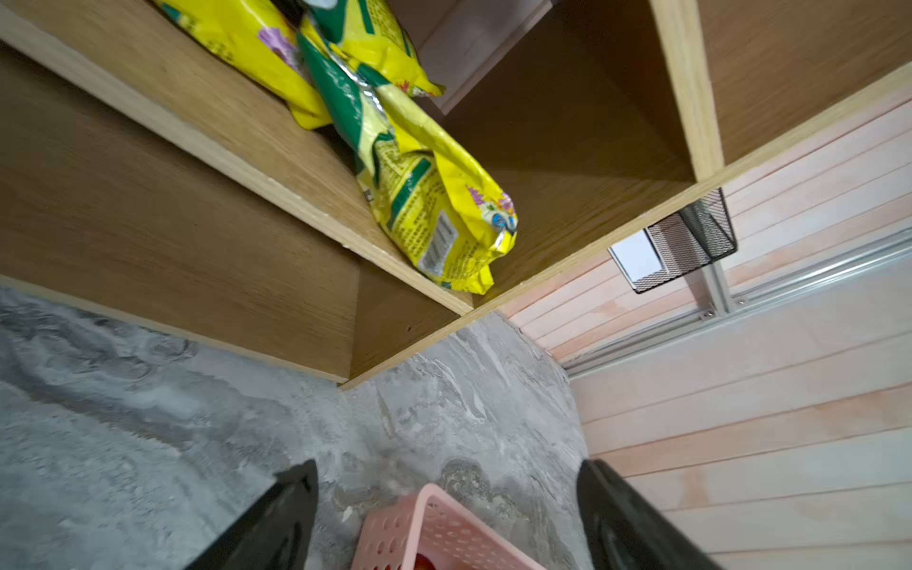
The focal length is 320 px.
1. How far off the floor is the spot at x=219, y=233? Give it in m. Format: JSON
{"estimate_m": 0.02}
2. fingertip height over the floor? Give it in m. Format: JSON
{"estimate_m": 0.21}
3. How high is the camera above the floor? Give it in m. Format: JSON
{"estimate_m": 0.28}
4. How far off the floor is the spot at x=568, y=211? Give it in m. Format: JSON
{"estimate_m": 0.25}
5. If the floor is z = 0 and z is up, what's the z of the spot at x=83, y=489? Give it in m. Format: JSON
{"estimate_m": 0.00}
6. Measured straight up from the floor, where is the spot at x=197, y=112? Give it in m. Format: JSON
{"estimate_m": 0.17}
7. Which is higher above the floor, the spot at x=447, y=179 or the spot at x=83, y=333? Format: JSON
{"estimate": "spot at x=447, y=179"}
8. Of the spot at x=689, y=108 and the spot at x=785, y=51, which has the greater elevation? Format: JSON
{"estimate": "spot at x=785, y=51"}
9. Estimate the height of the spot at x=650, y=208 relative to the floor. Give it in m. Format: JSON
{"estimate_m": 0.29}
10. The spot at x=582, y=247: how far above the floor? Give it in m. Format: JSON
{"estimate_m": 0.25}
